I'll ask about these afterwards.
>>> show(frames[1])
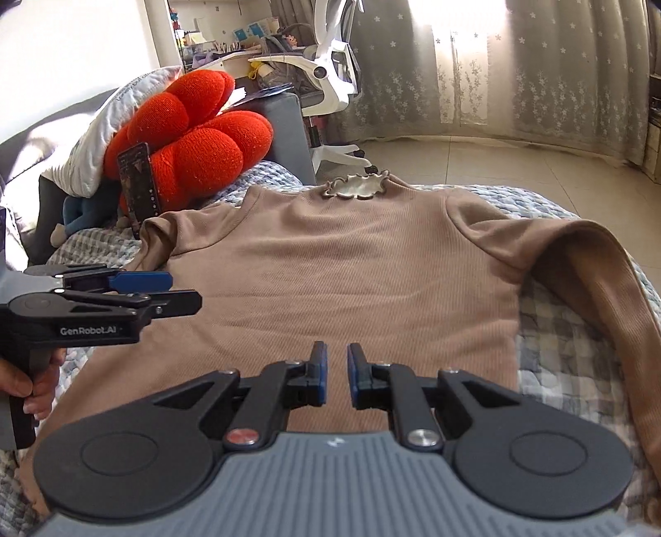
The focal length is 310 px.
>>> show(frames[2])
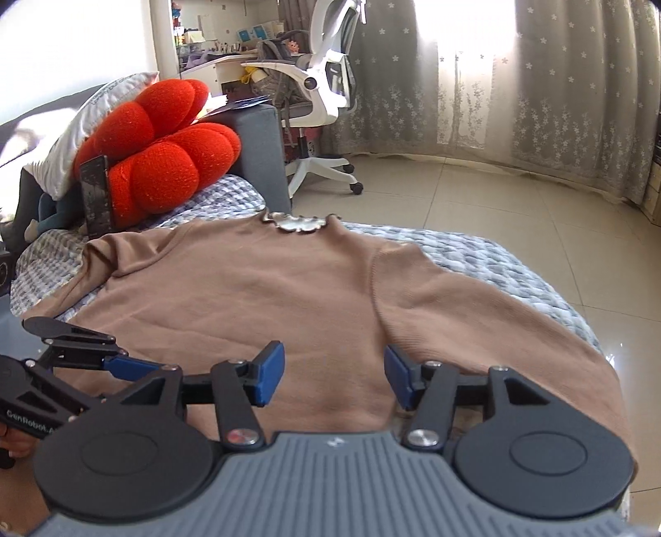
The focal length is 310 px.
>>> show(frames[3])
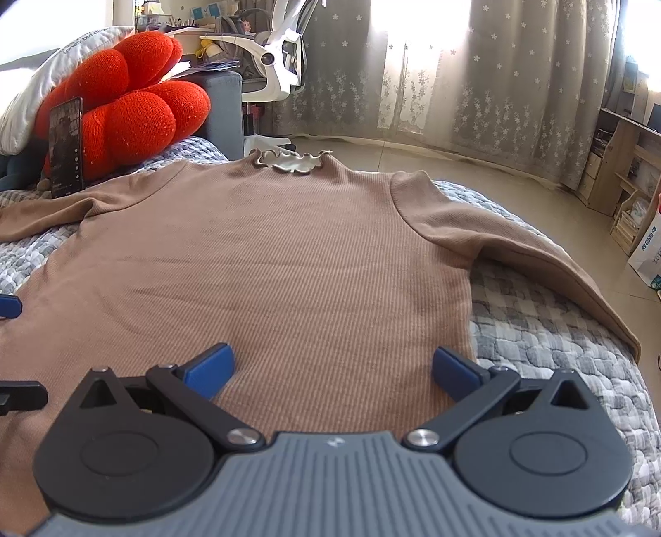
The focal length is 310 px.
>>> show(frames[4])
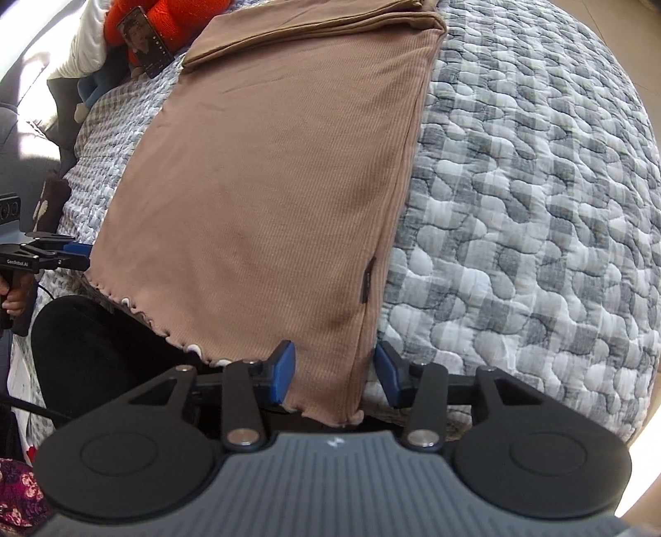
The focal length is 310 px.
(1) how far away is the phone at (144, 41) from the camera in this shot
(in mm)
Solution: Somewhere near 384 mm.
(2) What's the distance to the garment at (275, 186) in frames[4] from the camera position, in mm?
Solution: The depth is 209 mm.
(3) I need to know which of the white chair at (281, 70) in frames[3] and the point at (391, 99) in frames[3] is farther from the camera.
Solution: The point at (391, 99) in frames[3] is deeper.
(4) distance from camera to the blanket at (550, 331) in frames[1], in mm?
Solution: Roughly 180 mm from the viewpoint.
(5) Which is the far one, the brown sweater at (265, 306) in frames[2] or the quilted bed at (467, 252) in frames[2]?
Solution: the quilted bed
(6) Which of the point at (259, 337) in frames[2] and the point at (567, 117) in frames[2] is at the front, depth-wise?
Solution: The closer one is the point at (259, 337) in frames[2].
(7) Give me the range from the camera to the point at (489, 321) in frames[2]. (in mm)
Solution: It's roughly 227 mm from the lens.
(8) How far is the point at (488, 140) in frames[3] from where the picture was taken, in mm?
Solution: Around 1651 mm.
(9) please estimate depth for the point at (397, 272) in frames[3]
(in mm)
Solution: The depth is 203 mm.
